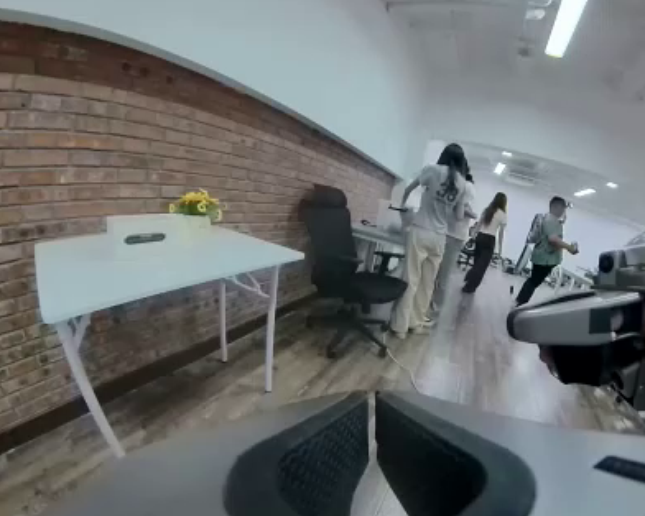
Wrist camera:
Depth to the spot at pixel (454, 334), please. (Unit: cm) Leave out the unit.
197.2
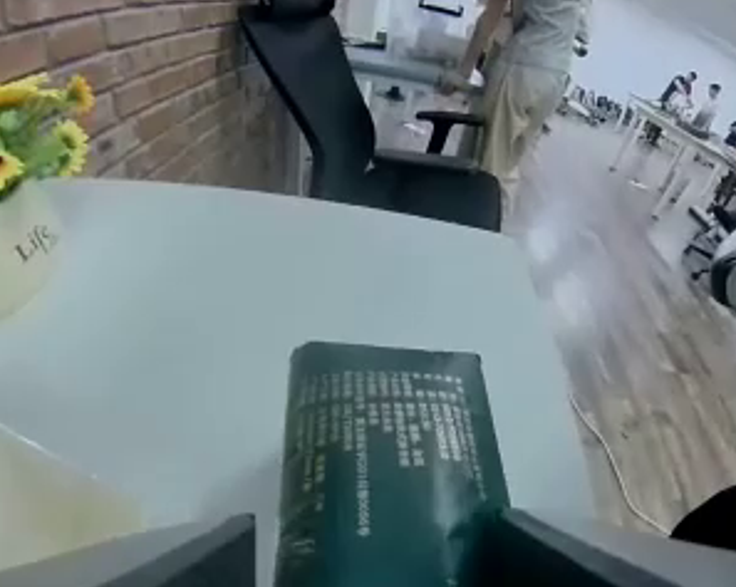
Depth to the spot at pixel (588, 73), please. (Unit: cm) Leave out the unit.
422.8
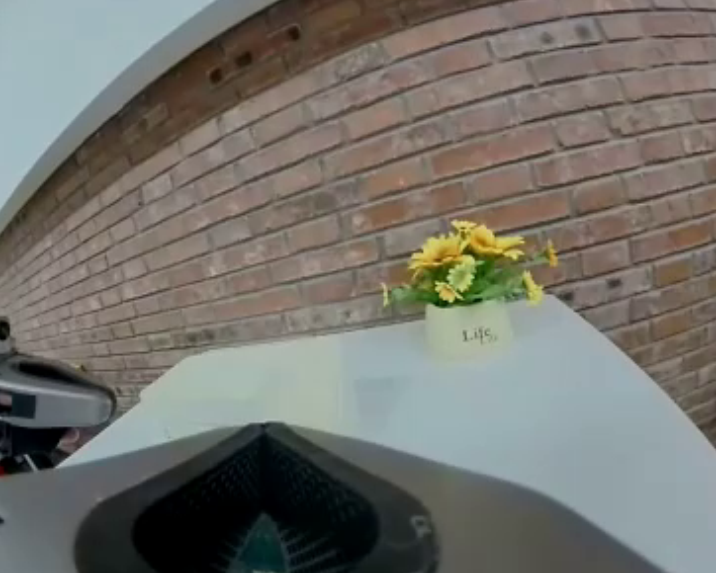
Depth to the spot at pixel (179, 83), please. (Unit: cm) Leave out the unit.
52.9
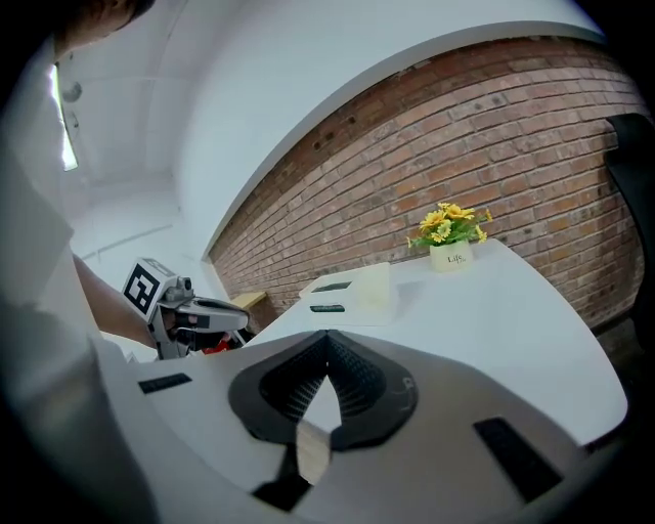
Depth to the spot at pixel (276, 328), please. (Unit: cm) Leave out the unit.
50.3
